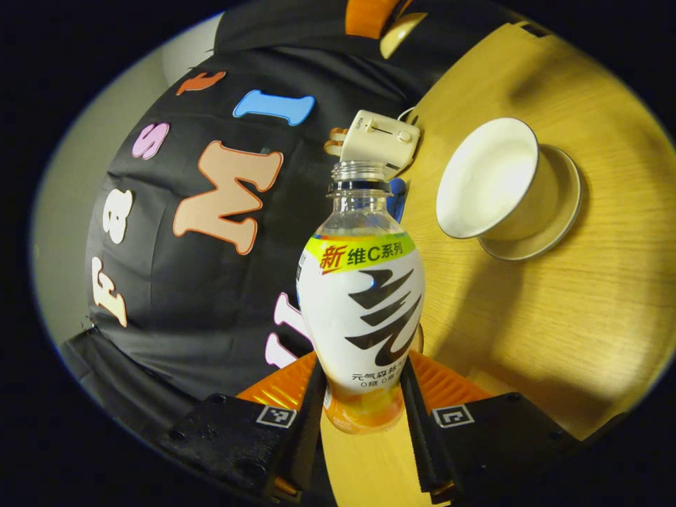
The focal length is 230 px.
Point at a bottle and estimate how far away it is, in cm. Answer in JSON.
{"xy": [360, 272], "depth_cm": 7.8}
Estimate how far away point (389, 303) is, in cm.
8.0
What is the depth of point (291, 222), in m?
0.713
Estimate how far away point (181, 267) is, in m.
0.632
